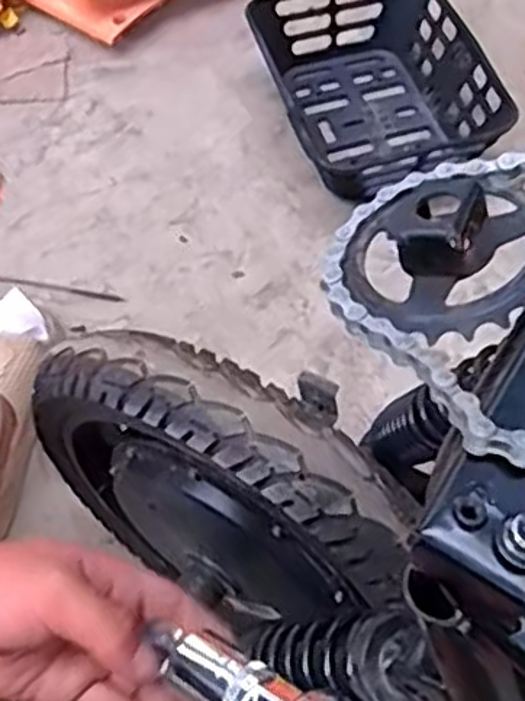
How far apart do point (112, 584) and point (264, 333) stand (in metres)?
0.54

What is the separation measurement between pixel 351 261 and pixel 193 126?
32.49 inches

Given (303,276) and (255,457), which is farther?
(303,276)

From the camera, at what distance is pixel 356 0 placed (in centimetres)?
113.4

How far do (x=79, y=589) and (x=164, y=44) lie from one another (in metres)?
0.94

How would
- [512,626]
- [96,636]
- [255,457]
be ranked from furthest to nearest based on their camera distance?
1. [255,457]
2. [96,636]
3. [512,626]

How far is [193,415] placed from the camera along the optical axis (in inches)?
20.15

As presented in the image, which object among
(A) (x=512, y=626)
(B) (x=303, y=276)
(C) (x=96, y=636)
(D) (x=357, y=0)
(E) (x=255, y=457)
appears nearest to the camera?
(A) (x=512, y=626)

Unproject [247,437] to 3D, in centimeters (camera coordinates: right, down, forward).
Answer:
(-0.8, 4.9, 49.9)

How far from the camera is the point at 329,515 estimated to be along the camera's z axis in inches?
19.53

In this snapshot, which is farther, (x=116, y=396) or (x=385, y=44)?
(x=385, y=44)

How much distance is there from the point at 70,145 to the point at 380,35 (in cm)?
44.6

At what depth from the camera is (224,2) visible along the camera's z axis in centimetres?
122.7

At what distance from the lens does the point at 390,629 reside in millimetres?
356

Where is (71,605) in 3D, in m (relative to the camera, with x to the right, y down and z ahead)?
(-0.087, 0.116, 0.411)

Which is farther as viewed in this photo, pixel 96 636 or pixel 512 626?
pixel 96 636

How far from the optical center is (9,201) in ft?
3.43

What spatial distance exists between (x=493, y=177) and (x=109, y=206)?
2.546 ft

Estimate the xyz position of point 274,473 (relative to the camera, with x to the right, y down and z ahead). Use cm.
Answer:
(0.7, 6.9, 49.7)

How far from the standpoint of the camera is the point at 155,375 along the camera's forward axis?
20.76 inches

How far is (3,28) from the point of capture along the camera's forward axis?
3.893 feet

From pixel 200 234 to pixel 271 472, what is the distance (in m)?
0.58

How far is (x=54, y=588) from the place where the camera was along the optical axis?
415 mm
